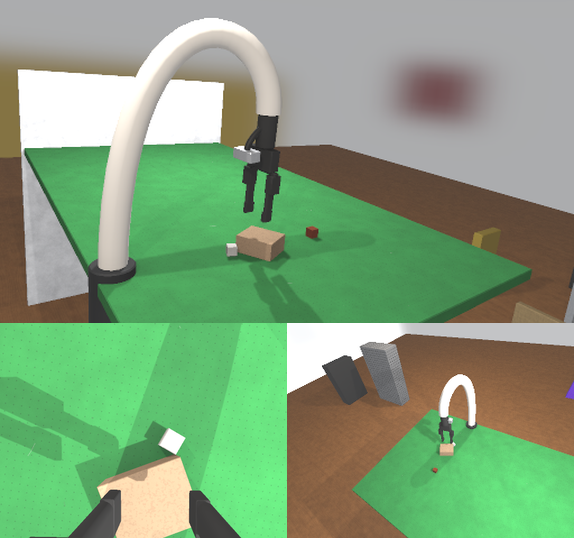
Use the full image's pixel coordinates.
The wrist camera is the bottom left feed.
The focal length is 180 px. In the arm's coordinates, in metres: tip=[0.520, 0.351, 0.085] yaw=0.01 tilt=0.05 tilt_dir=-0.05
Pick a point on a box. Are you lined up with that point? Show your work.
Box: pixel (151, 501)
Spot straight below the gripper: (152, 489)
Gap right in the image ≈ -0.001 m
Gap up in the image ≈ -0.013 m
Image right, in the arm's axes = (cos(yaw), sin(yaw)) = (cos(0.01), sin(0.01)) = (1.000, 0.010)
Image up, in the arm's axes = (-sin(yaw), cos(yaw)) = (-0.010, 1.000)
Move = gap right · image right + gap up · image up = -0.001 · (1.000, 0.010) + (-0.013) · (-0.010, 1.000) = (-0.001, -0.013) m
Goal = tip + move = (0.520, 0.351) + (-0.001, -0.013) = (0.519, 0.338) m
Length of the move = √((-0.001)² + (-0.013)²) = 0.013 m
Lined up (within 0.02 m)? 0.013 < 0.02, so yes
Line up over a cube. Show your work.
Cube: pixel (171, 441)
Spot straight below the gripper: (152, 489)
Gap right in the image ≈ 0.023 m
Gap up in the image ≈ 0.051 m
Image right, in the arm's axes = (cos(yaw), sin(yaw)) = (cos(0.01), sin(0.01)) = (1.000, 0.010)
Image up, in the arm's axes = (-sin(yaw), cos(yaw)) = (-0.010, 1.000)
Move = gap right · image right + gap up · image up = 0.023 · (1.000, 0.010) + 0.051 · (-0.010, 1.000) = (0.022, 0.051) m
Goal = tip + move = (0.520, 0.351) + (0.022, 0.051) = (0.542, 0.402) m
Length of the move = √(0.022² + 0.051²) = 0.056 m
Already lined up (within 0.02 m)? 0.056 ≥ 0.02, so no
